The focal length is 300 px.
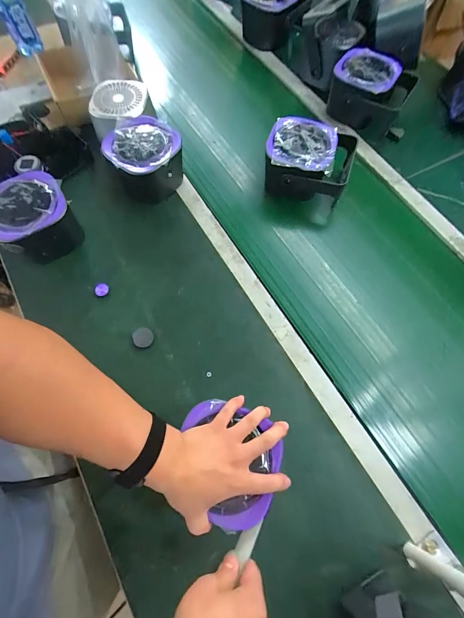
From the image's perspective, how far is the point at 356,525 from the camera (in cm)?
45.7

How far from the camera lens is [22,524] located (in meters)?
0.37

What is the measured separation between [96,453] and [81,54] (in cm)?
85.0

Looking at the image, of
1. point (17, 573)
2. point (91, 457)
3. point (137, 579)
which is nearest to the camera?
point (91, 457)

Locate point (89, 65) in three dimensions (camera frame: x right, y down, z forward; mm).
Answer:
(-326, -558, 680)

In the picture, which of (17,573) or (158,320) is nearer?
(17,573)

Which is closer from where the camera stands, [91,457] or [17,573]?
[91,457]

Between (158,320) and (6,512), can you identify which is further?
(158,320)

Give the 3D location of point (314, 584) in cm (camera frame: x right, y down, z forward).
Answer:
(12.0, 40.2, 43.4)

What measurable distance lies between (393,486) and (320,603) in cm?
19.6

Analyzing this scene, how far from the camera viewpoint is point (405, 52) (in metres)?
0.72

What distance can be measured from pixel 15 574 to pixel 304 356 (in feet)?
1.58

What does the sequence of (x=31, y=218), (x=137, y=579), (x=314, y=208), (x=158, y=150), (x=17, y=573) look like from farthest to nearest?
(x=314, y=208) → (x=158, y=150) → (x=31, y=218) → (x=137, y=579) → (x=17, y=573)

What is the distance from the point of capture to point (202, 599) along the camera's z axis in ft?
0.89

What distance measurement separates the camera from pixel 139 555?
0.46 meters

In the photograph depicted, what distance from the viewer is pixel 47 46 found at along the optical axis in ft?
2.56

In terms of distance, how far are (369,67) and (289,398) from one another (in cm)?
78.1

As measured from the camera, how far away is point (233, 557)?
336 millimetres

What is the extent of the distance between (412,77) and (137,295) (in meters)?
0.82

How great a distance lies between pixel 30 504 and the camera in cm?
40.8

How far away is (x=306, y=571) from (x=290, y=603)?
1.76 inches

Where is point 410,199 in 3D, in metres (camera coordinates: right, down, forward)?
(0.424, -0.259, 0.706)

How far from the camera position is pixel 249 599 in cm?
27.9
